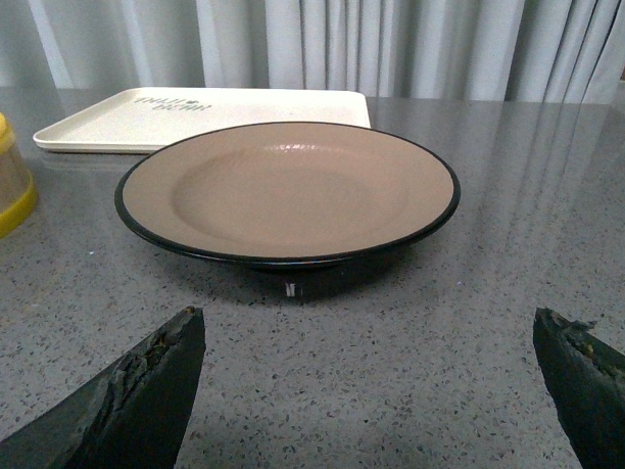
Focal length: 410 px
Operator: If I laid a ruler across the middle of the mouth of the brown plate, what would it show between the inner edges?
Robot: 19.9 cm.
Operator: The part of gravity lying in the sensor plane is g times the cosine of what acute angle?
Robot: 31°.
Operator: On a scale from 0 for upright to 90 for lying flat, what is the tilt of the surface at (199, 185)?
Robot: 54°.
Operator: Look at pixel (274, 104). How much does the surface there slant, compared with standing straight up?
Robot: 87°.
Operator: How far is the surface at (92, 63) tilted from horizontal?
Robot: 88°.
